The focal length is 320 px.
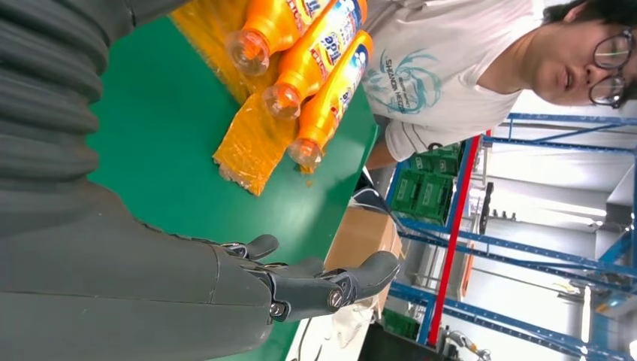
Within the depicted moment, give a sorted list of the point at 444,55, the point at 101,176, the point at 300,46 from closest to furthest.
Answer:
the point at 101,176 → the point at 300,46 → the point at 444,55

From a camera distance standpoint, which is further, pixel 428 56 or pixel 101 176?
pixel 428 56

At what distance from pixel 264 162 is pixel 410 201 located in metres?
2.22

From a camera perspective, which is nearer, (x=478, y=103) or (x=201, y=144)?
(x=201, y=144)

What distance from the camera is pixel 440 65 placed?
0.72 m

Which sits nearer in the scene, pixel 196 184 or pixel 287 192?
pixel 196 184

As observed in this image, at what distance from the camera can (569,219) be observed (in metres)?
5.06

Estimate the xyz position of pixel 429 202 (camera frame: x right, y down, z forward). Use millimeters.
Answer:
(878, 143, 2526)

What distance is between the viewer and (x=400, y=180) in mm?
2708

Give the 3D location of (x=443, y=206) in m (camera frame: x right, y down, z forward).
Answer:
(0.979, 0.171, 2.496)

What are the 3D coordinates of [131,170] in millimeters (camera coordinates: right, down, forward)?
(-207, -16, 360)

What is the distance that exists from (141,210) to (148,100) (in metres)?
0.13

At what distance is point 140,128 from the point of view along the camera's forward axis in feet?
1.19

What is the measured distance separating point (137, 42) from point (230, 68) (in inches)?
5.18

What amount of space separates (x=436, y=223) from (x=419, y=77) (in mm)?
1984

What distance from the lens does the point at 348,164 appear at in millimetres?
821

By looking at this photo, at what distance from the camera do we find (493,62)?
2.249ft

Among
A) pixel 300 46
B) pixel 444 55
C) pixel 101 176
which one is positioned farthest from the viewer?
pixel 444 55

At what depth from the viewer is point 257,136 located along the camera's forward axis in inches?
20.14

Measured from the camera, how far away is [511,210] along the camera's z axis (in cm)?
529.7

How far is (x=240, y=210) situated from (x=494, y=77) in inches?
24.02

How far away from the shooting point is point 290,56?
490mm

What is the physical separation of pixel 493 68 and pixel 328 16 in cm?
40.2
